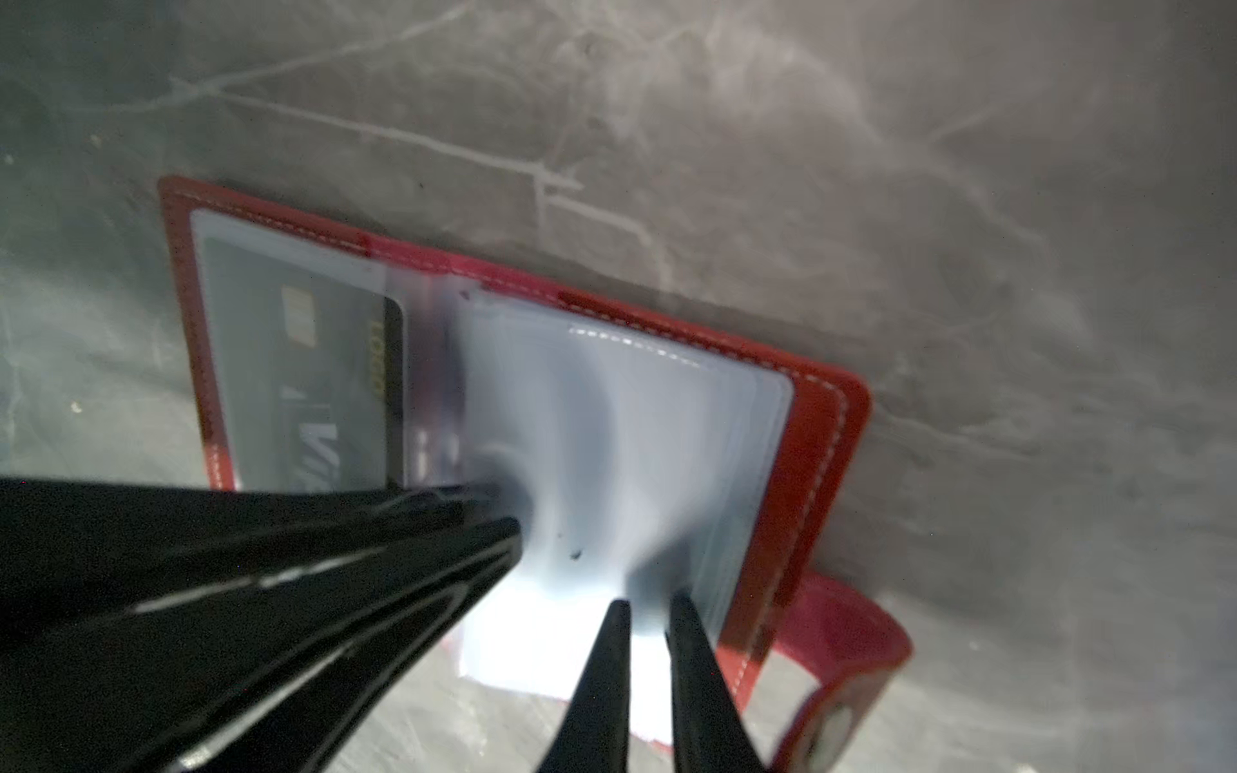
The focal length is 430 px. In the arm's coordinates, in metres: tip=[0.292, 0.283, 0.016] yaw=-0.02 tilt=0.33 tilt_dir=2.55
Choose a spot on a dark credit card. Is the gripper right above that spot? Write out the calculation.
Dark credit card: at (321, 375)
Going straight down, the gripper lands at: (645, 607)
Offset right in the picture: about -0.081 m
Offset up in the picture: about 0.045 m
Picture right, in the arm's axes = (cos(yaw), sin(yaw)) = (cos(-0.02), sin(-0.02)) = (1.000, -0.020)
Picture up, in the arm's axes = (-sin(yaw), cos(yaw)) = (0.020, 1.000)
Move = offset right * picture right + offset up * picture up = -0.081 * (1.000, -0.020) + 0.045 * (0.020, 1.000) = (-0.080, 0.047) m
Goal = tip + move = (0.292, 0.283) + (-0.080, 0.047) = (0.212, 0.330) m
Length of the move = sqrt((-0.080)^2 + 0.047^2) = 0.093 m
Lined up (within 0.02 m)? 0.093 >= 0.02, so no
